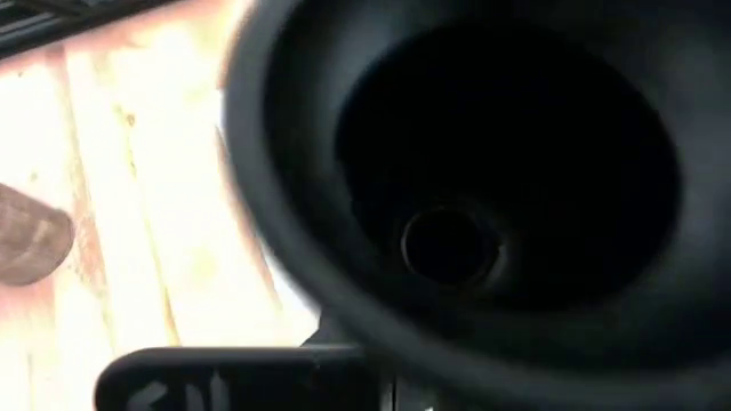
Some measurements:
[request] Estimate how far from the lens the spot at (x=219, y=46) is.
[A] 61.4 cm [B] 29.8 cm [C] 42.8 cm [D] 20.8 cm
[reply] C
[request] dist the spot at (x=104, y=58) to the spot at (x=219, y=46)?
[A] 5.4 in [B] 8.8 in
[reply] A
